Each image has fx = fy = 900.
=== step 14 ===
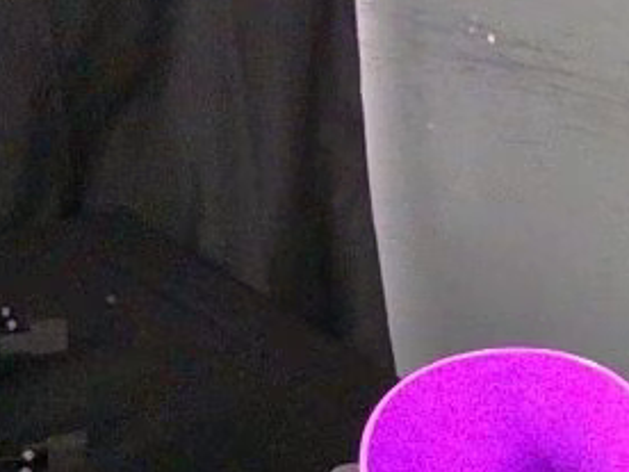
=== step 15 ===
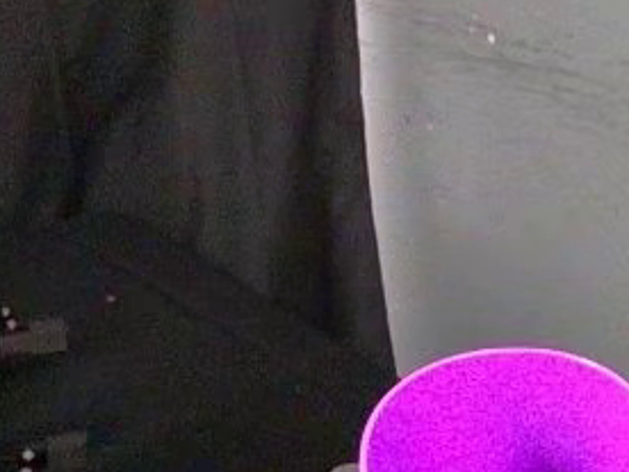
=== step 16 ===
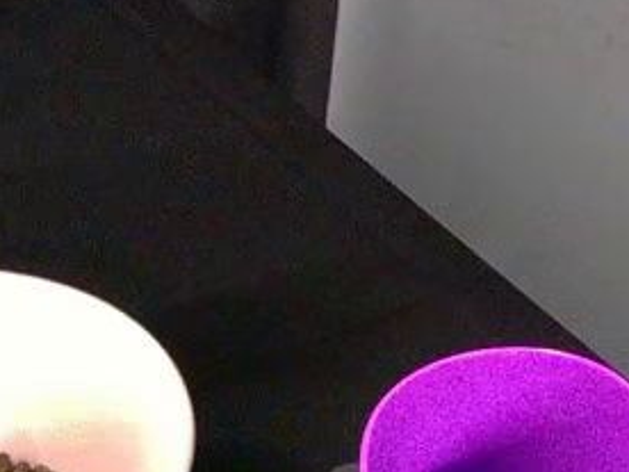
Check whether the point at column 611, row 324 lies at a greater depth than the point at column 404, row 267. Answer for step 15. No.
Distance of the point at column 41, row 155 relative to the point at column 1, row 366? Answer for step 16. Roughly 8.6 inches.
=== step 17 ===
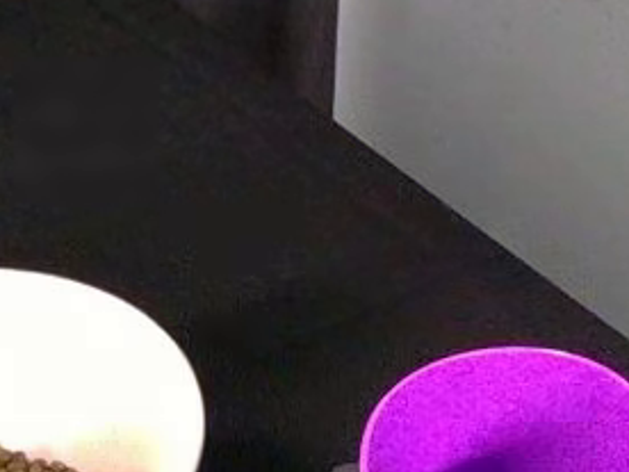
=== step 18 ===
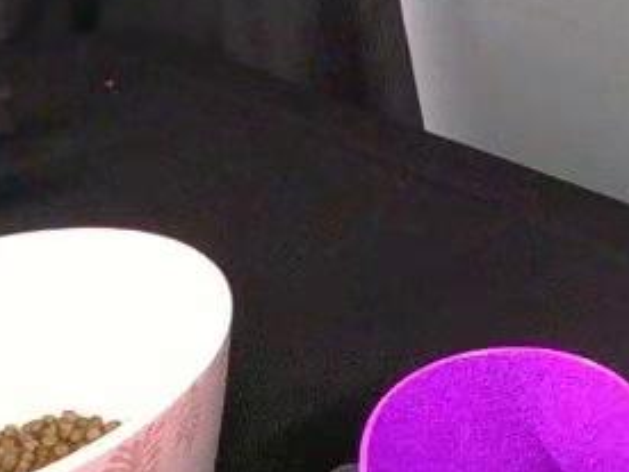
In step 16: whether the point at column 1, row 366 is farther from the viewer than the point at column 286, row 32 No.
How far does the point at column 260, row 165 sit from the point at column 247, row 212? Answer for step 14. About 2.3 inches apart.
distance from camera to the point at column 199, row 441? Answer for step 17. I'd estimate 10.1 inches.
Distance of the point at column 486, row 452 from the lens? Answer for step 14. Roughly 6.5 inches from the viewpoint.
